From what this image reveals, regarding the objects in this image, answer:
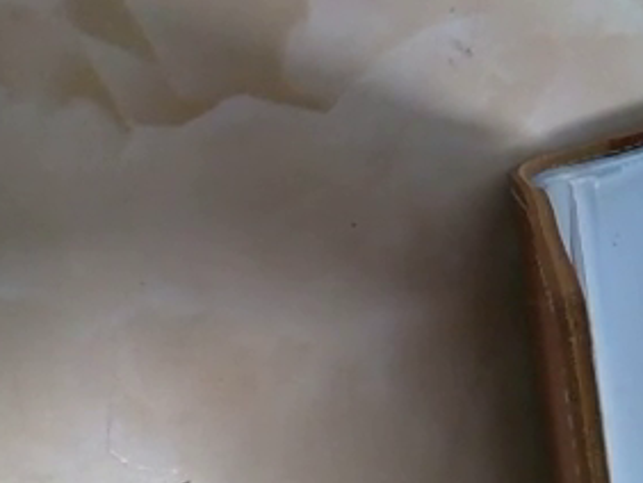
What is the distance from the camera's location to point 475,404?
175mm

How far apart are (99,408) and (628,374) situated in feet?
0.343

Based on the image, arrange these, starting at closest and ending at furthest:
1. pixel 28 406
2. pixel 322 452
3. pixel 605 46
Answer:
pixel 28 406
pixel 322 452
pixel 605 46

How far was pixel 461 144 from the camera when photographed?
0.541 ft

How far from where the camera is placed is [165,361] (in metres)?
0.139

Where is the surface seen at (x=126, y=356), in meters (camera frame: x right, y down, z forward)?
(-0.030, 0.018, 0.135)

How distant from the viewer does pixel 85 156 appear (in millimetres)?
128

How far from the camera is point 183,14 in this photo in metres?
0.134

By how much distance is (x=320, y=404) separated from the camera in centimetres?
15.6

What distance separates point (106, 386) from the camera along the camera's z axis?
5.28 inches

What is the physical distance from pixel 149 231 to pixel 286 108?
0.099ft

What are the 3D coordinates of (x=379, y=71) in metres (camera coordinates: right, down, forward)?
(0.010, -0.029, 0.154)

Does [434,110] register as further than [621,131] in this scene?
No

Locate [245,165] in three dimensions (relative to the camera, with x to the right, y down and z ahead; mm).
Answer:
(-12, -12, 142)

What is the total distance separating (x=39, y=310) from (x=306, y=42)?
60 mm

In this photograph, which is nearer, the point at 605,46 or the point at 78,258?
the point at 78,258

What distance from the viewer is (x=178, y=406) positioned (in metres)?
0.141

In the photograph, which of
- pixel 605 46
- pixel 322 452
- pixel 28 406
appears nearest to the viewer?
pixel 28 406

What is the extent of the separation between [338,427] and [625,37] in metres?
0.096

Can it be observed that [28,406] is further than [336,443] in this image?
No

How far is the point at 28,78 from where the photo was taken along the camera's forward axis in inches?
4.83

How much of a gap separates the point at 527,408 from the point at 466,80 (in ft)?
0.217
